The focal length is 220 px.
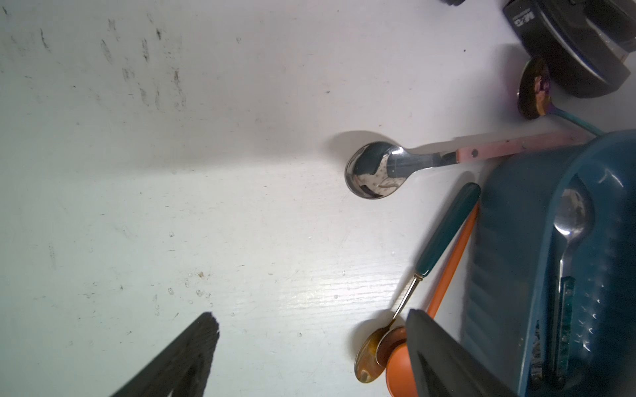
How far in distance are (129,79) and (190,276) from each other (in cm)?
14.3

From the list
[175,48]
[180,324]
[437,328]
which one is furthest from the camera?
[180,324]

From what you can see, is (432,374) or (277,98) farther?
(277,98)

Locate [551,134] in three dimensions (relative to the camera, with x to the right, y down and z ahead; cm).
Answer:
(19.8, -4.9, 18.7)

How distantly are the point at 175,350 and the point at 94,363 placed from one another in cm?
19.6

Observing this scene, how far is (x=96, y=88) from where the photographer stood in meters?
0.155

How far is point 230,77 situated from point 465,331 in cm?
28.4

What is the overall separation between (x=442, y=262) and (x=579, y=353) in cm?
18.5

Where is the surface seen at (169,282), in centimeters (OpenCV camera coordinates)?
(-11.7, 6.5, 17.9)

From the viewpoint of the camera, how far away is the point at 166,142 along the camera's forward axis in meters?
0.164

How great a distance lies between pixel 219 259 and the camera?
0.180 metres

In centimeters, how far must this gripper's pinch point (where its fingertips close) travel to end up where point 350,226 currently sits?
9.9

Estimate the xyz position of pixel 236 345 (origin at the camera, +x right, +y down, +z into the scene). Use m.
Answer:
(-0.069, 0.122, 0.193)

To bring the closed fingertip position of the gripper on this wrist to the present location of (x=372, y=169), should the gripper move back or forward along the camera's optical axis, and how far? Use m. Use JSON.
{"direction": "forward", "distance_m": 0.058}

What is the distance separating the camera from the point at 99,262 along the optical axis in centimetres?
17.2

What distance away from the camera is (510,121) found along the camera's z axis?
185 mm

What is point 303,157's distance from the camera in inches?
6.86

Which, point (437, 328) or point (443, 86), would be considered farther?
point (443, 86)

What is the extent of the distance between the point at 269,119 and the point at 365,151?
0.074 meters

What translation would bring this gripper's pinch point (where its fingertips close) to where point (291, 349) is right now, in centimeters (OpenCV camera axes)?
(-2.1, 7.8, 10.4)

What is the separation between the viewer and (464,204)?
18.3cm

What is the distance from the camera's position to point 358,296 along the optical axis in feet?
0.646

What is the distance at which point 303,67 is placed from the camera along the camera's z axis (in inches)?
6.49

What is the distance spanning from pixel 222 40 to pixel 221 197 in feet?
0.346

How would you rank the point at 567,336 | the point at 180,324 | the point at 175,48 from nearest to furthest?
1. the point at 175,48
2. the point at 180,324
3. the point at 567,336

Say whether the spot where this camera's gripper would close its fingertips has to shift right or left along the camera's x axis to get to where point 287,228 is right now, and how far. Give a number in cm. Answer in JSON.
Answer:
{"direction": "left", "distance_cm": 2.3}
